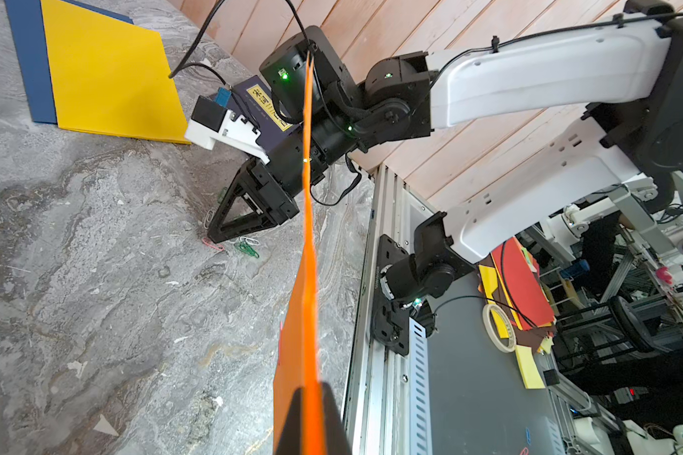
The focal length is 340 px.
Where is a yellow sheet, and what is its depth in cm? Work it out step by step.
Location: (113, 88)
Edge pixels: (51, 77), (167, 62)
Size in the image = √((167 − 51)² + (77 − 62)²) = 117 px
True size ≈ 15.2 cm
Depth = focal length × true size ÷ size in the image = 340 × 15.2 ÷ 117 = 44.2 cm
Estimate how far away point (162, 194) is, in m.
0.389
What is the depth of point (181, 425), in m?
0.287
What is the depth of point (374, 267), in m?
0.548
